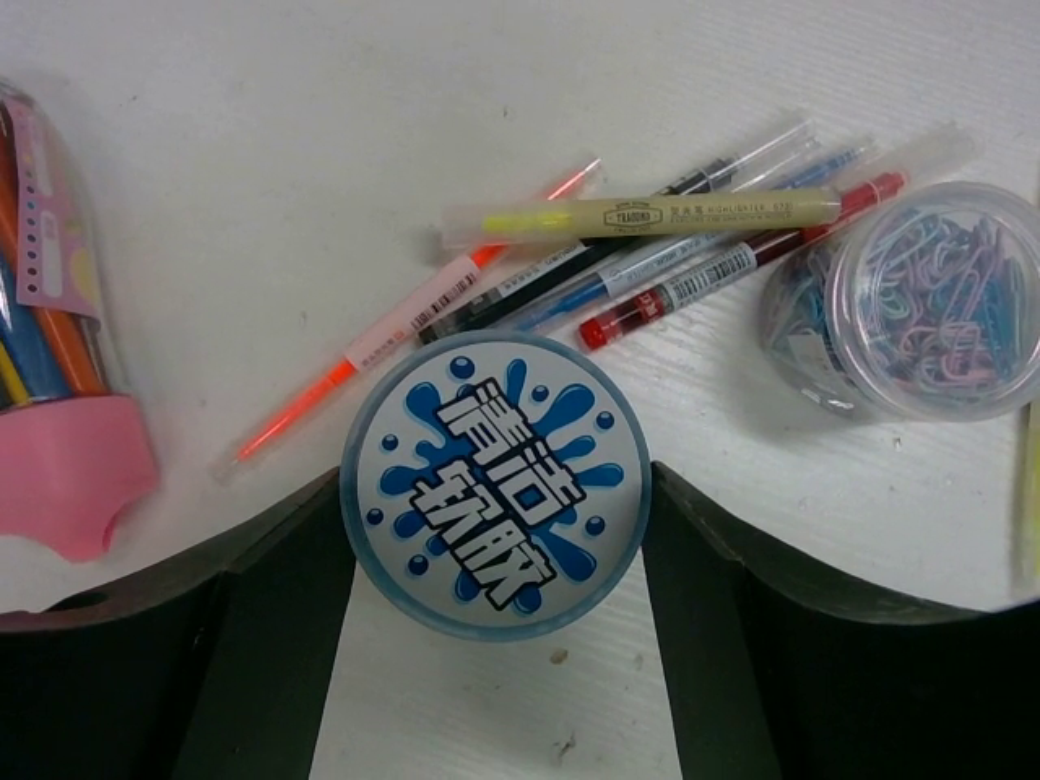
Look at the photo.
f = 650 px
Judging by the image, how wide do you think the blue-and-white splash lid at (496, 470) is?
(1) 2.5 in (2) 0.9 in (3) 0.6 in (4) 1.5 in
(1) 2.5 in
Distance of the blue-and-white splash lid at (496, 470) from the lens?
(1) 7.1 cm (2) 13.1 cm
(2) 13.1 cm
